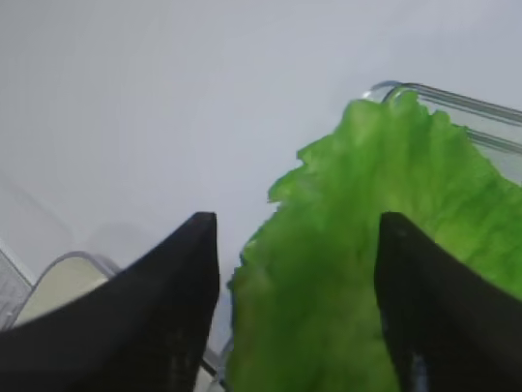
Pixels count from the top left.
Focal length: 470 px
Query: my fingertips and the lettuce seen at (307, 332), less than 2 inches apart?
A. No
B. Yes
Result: B
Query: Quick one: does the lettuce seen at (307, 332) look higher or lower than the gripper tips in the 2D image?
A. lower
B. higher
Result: A
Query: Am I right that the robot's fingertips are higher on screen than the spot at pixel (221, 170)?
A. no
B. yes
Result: A
